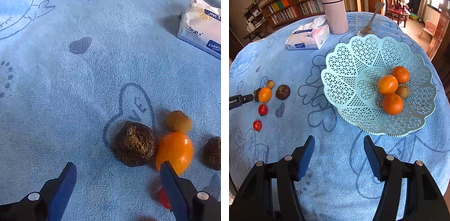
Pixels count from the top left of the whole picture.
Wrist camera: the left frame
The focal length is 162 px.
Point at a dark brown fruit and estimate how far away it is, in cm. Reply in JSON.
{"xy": [135, 144], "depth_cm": 14.1}
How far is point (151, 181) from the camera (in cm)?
15.5
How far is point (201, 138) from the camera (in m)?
0.172
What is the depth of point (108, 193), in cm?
14.8
